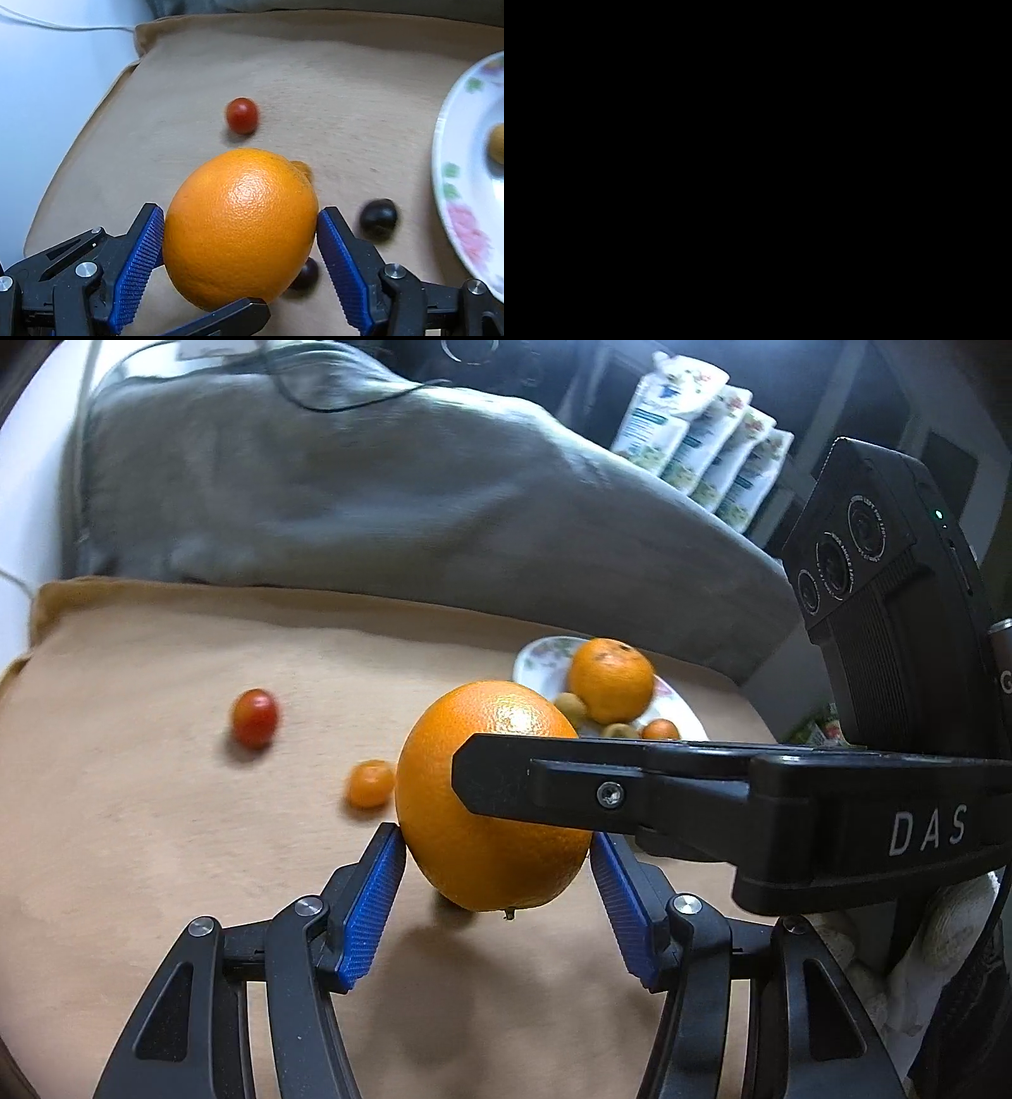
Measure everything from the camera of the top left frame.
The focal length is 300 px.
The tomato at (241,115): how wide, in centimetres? Approximately 3 centimetres.
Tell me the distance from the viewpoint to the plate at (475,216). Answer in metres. Around 0.12 metres.
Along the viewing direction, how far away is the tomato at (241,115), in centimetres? I'd say 25 centimetres.
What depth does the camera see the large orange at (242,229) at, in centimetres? The depth is 10 centimetres.
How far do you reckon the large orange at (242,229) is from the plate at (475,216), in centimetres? Roughly 13 centimetres.
